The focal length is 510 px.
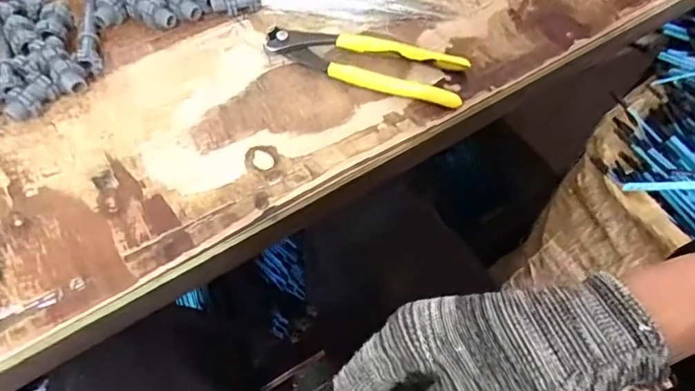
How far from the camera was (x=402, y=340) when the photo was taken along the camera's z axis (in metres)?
0.216

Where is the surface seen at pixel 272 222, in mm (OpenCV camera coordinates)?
(-53, 19, 362)

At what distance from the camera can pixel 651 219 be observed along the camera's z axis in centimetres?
44.0

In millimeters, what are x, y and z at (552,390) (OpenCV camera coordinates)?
(72, 69, 182)

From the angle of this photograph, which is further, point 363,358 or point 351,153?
point 351,153

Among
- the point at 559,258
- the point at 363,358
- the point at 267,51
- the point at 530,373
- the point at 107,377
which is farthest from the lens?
the point at 559,258

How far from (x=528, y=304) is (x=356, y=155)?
20.1 cm

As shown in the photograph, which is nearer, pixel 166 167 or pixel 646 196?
pixel 166 167

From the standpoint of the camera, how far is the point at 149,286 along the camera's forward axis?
0.336 m

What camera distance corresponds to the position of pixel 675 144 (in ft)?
1.525

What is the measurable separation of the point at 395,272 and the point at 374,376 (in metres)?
0.214

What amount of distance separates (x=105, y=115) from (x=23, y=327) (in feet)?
0.535

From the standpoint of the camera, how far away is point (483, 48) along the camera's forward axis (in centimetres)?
43.9

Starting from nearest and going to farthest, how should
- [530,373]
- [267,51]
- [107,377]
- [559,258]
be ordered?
[530,373] < [107,377] < [267,51] < [559,258]

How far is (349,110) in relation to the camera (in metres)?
0.406

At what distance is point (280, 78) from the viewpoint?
41.8 cm

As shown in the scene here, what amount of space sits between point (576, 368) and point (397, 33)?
1.098 feet

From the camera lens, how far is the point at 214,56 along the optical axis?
1.385 feet

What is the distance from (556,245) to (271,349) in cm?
67.1

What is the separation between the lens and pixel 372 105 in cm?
40.9

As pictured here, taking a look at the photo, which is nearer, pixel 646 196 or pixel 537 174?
pixel 646 196

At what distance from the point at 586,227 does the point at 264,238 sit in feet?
1.171

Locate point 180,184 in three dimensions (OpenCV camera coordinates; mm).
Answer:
(-119, -8, 366)
